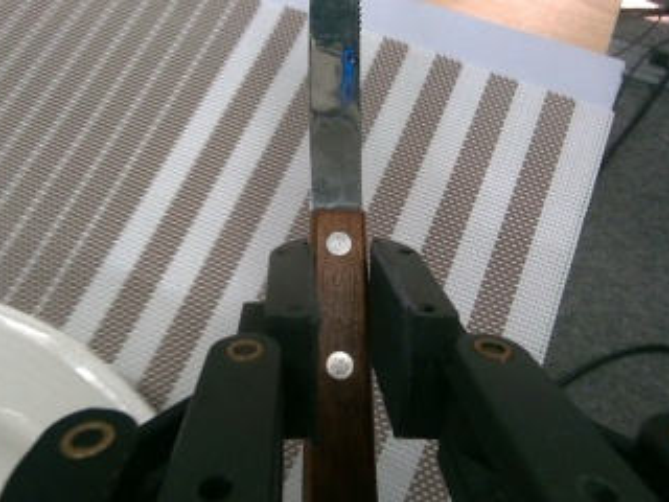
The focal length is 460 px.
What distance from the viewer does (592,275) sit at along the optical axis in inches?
33.27

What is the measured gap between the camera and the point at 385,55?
0.612 feet

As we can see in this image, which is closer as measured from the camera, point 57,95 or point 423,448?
point 423,448

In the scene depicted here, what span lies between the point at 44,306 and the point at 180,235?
53 mm

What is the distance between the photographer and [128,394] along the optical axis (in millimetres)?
111

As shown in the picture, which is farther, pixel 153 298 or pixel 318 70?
pixel 153 298

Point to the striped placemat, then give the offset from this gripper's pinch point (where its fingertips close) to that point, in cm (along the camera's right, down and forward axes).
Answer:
[65, 157], offset (-10.5, -4.3, 5.7)

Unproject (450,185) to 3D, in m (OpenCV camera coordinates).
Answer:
(0.042, -0.024, 0.169)

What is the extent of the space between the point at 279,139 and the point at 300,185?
21 millimetres

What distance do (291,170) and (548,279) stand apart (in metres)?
0.097

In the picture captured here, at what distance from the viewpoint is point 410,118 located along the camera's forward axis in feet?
0.583

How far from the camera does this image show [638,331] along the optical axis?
2.673 feet

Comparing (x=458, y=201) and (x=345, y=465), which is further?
(x=458, y=201)

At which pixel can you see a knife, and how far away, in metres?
(339, 241), 0.094 metres

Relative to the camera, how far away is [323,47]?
0.342 feet

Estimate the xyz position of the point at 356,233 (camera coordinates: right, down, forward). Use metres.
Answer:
(0.004, -0.004, 0.094)

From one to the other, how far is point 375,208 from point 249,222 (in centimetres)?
4.5

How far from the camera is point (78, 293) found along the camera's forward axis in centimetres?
15.3

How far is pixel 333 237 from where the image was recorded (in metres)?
0.094
